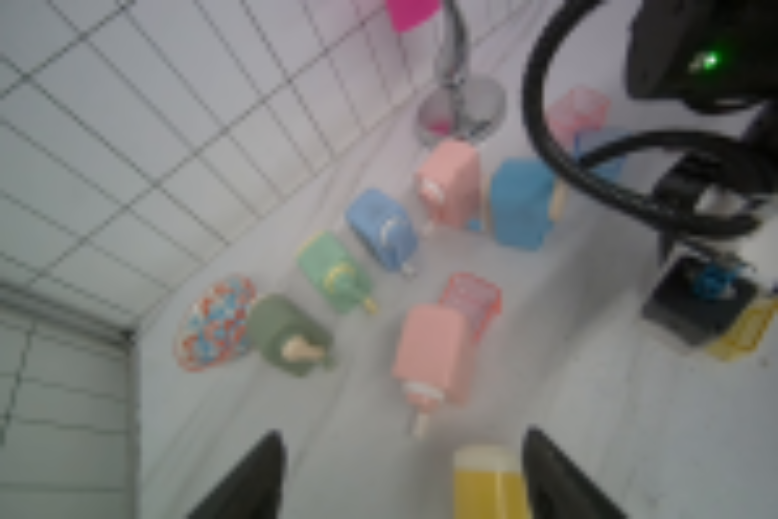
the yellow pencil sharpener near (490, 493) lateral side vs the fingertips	right
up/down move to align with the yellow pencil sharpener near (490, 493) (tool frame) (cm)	down 9.8
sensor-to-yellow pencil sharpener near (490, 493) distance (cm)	17.3
